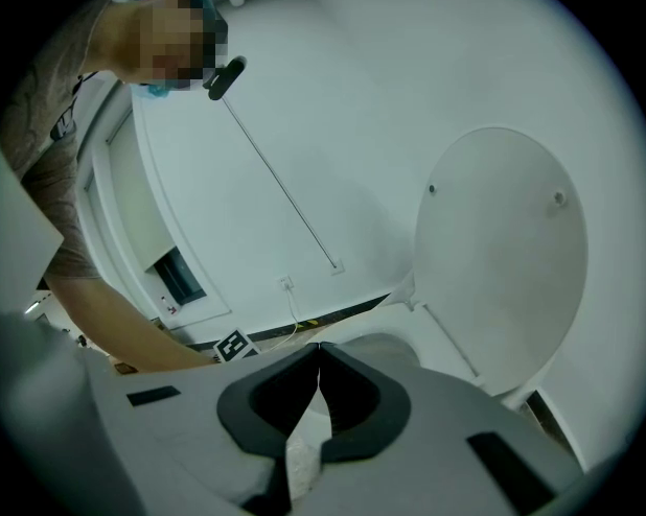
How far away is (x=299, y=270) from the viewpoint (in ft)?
3.194

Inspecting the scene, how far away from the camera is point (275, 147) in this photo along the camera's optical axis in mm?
718

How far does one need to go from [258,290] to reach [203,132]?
3.556 ft

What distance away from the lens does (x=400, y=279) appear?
1.011 m

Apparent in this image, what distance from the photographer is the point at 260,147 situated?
0.713m

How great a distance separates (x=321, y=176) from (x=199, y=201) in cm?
76.6

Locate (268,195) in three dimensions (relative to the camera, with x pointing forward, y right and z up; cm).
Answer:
(80.8, -30.1, 34.3)

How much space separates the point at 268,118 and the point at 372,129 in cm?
56.3

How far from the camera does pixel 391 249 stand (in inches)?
36.89

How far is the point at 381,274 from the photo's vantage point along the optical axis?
3.260 feet

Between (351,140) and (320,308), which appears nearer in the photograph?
(351,140)

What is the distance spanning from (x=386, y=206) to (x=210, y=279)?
127.5 cm

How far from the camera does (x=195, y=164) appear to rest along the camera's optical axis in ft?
2.357

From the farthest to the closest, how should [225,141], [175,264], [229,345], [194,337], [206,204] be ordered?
[194,337], [175,264], [206,204], [225,141], [229,345]

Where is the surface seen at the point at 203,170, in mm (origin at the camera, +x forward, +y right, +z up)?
(736, -713, 524)

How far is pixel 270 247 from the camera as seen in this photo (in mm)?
917

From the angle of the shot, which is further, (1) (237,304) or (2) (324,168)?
(1) (237,304)
